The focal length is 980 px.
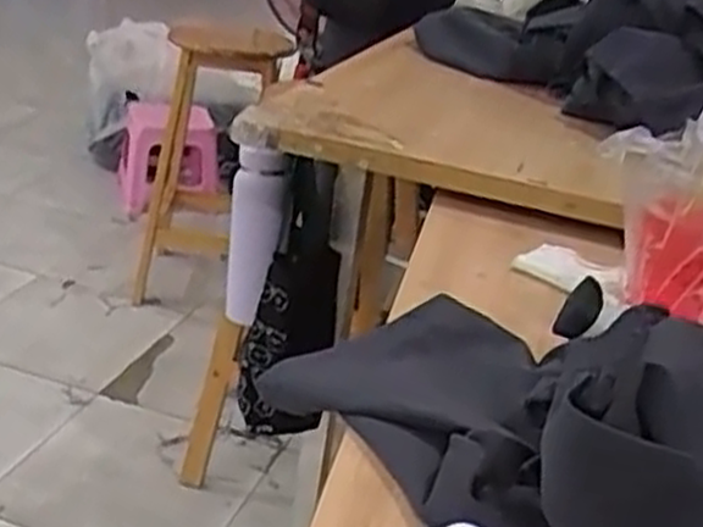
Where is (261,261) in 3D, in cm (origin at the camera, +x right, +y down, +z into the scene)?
(-12.5, -0.3, 136.3)

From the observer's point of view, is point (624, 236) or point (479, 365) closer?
point (479, 365)

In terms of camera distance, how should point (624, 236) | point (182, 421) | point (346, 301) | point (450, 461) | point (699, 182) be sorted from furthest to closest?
point (182, 421)
point (346, 301)
point (624, 236)
point (699, 182)
point (450, 461)

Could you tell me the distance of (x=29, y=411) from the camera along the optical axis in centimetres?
195.3

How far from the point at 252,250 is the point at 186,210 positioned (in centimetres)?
153.6

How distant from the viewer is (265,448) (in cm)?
189.2

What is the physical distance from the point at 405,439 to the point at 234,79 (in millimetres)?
2286

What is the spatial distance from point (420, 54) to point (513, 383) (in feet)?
3.098

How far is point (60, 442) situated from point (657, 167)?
1.420 metres

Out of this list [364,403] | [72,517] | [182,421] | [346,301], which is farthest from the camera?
[182,421]

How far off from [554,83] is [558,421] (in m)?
0.898

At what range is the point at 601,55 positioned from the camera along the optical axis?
3.934 feet

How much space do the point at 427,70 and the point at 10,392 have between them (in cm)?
112.0

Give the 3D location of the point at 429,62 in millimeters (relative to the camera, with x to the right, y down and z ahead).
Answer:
(117, -303, 1470)

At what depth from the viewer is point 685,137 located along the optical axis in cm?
79.3

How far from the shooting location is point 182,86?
8.760ft

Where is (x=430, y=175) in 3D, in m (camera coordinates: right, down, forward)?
(0.083, -0.093, 1.029)

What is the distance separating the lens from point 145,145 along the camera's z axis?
2915 mm

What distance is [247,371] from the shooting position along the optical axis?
4.446ft

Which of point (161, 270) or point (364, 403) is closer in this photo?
point (364, 403)

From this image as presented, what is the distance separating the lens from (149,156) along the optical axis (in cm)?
281.7

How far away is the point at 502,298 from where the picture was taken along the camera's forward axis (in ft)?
3.075

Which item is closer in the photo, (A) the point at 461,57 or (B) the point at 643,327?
(B) the point at 643,327
